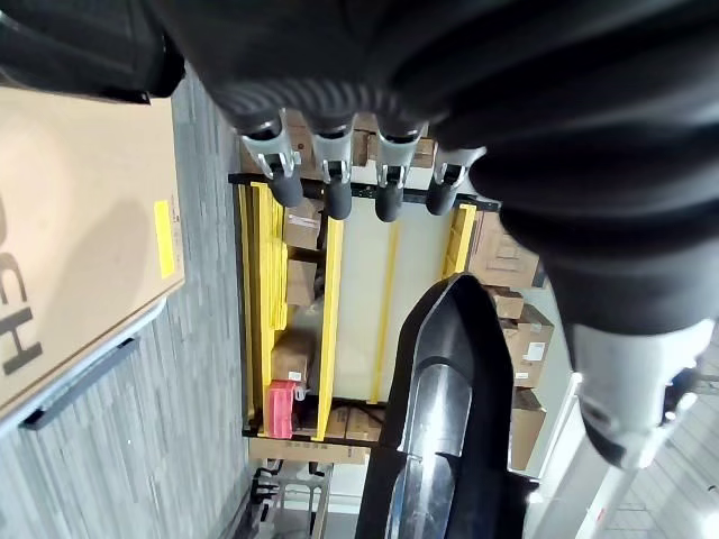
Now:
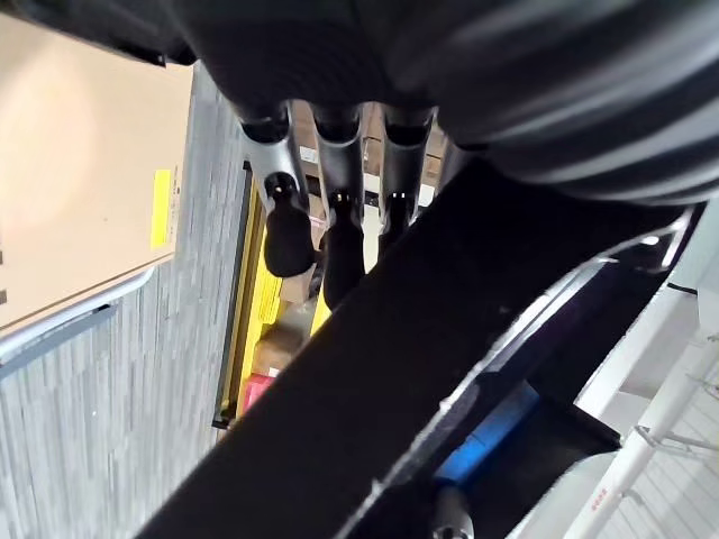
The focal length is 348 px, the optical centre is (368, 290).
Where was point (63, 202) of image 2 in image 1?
[76, 252]
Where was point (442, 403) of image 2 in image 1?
moved
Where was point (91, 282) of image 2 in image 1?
[113, 321]
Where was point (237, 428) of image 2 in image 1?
moved
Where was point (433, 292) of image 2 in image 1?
moved
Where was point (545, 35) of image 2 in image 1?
on the gripper
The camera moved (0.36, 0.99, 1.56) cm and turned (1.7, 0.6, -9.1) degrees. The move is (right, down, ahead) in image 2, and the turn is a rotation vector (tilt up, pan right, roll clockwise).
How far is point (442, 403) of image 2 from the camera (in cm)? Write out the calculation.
Match in image 1: it moved, so can't triangulate
Depth ≈ 8.8 cm
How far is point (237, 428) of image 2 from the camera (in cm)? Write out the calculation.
Match in image 1: it moved, so can't triangulate
Depth ≈ 10.2 cm
